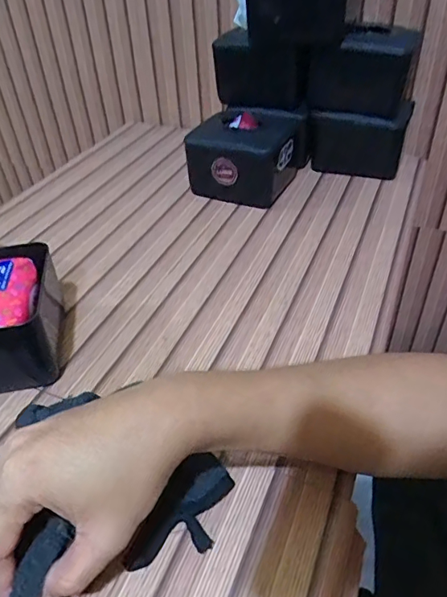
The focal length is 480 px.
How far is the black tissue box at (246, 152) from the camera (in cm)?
66.2
